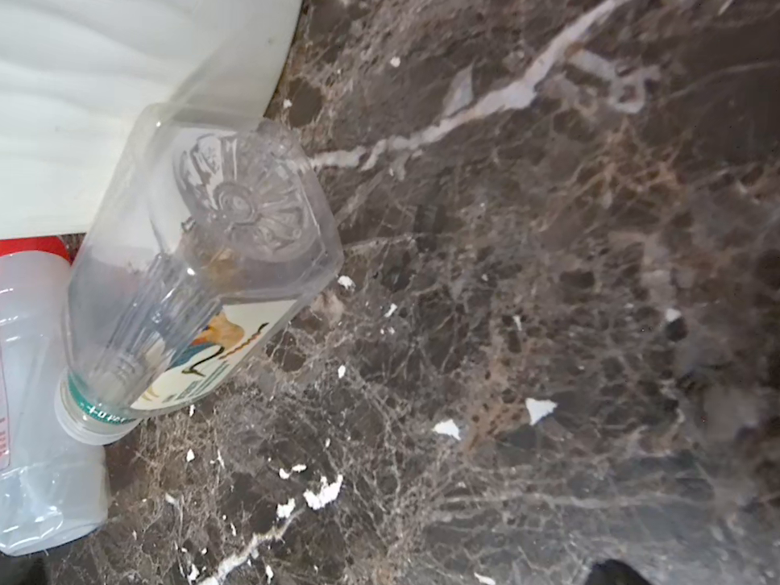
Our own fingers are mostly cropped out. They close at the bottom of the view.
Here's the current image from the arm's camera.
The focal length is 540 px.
Looking at the gripper, is the bottle at column 210, row 249 off to its left or its right? left
Please estimate how far the bottle at column 210, row 249 lies ahead of the gripper tips along its pointing axis. Measure in inches. 2.8
in gripper frame, up/down to the bottle at column 210, row 249, in inches? up: 1.0
